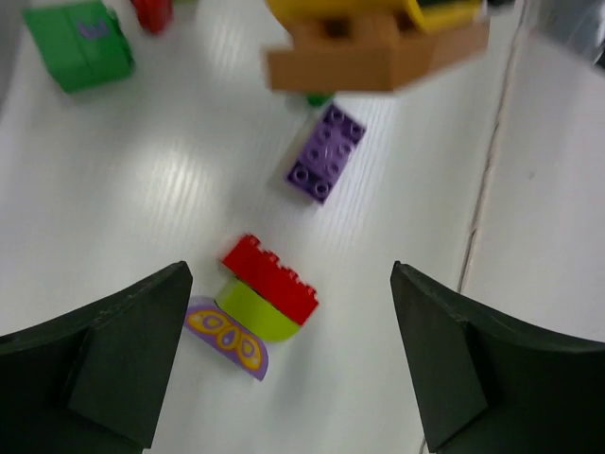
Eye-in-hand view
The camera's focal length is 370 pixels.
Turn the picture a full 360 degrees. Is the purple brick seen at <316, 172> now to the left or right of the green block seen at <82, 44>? right
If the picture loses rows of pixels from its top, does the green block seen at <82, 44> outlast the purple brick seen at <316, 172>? no
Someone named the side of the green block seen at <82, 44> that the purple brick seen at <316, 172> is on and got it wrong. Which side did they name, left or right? left
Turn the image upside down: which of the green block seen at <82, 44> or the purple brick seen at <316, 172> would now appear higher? the purple brick
